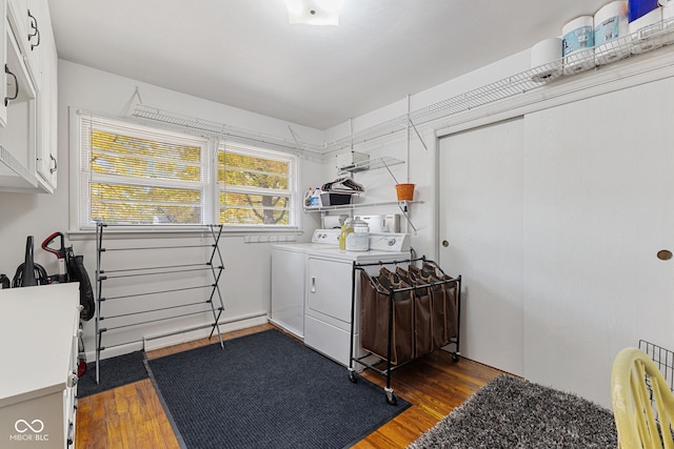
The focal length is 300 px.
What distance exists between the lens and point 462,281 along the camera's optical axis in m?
2.52

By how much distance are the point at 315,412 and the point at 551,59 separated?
8.50 feet

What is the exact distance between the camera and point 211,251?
2.99m

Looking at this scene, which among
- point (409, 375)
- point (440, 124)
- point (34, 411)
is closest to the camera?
point (34, 411)

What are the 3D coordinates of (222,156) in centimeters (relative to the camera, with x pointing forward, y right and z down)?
(313, -119, -71)

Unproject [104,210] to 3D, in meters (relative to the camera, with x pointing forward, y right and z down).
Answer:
(2.53, -1.95, -0.12)

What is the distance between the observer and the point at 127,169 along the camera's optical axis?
262 centimetres

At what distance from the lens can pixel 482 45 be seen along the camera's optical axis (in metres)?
2.08

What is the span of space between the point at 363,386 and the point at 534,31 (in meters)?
2.60

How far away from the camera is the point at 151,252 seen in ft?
8.74

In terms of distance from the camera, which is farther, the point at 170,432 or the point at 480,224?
the point at 480,224

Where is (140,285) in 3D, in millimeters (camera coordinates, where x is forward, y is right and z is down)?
(2621, -1714, 533)

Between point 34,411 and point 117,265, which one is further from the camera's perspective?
point 117,265

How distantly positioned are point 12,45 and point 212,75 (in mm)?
1616

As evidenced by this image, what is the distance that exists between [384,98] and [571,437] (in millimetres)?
2778

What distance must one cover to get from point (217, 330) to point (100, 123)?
2.08 meters

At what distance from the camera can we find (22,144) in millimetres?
1423

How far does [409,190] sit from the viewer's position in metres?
2.66

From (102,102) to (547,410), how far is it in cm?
379

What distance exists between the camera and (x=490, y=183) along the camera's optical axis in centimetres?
235

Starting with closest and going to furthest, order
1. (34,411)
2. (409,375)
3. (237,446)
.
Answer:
(34,411) → (237,446) → (409,375)

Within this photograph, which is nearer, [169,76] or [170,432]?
[170,432]

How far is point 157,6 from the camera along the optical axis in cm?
172
